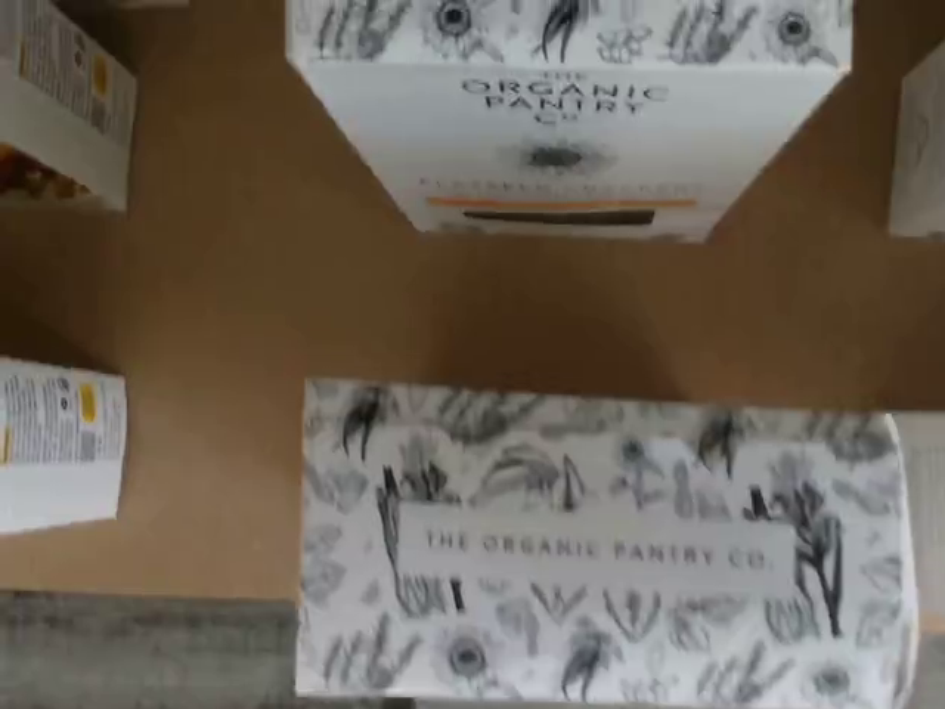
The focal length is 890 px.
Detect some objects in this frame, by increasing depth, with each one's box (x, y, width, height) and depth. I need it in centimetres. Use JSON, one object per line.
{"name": "white patterned box", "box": [297, 380, 621, 329], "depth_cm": 17.7}
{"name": "white patterned box", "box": [288, 0, 565, 241], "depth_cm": 22.4}

